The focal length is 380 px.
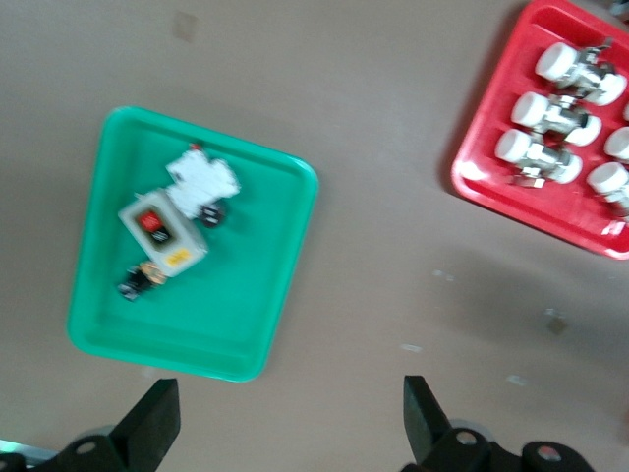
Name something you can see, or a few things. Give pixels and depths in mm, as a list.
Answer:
- green tray (246, 295): 543 mm

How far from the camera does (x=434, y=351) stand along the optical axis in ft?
2.010

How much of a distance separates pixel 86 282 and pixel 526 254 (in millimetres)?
628

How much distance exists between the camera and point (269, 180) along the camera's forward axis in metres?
0.502

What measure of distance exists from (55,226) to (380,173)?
43.3 cm

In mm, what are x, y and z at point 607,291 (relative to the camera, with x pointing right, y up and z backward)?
(477, -84, -620)

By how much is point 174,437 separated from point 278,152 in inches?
14.99

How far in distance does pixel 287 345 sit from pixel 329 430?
177mm

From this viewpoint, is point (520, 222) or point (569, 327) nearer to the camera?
point (520, 222)

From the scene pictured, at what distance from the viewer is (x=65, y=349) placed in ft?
1.753

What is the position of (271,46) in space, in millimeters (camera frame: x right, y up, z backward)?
(-56, 235, -461)

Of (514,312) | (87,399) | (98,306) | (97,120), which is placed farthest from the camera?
(514,312)

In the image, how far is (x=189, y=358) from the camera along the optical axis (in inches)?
21.47

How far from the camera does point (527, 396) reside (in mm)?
658

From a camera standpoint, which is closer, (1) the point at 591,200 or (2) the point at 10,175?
(2) the point at 10,175

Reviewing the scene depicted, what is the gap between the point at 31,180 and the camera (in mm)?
470

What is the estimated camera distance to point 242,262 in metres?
0.529

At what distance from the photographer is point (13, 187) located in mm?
469
